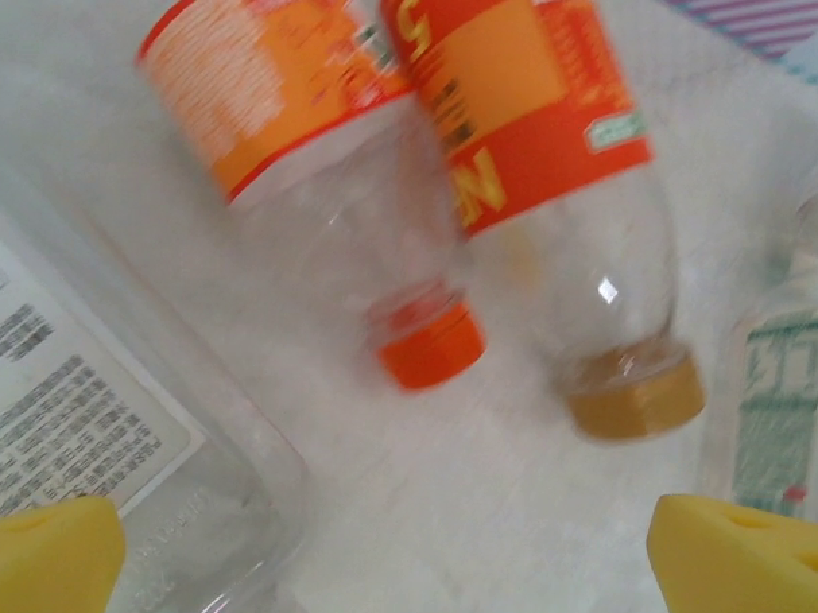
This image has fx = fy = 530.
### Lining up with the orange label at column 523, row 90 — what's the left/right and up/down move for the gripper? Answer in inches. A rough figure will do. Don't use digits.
Right one inch, up three inches.

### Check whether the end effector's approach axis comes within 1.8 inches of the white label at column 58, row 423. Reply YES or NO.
NO.

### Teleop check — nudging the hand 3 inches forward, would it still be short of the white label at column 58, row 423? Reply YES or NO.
NO.

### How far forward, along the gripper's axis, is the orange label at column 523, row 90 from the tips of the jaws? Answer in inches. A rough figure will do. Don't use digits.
Three inches.

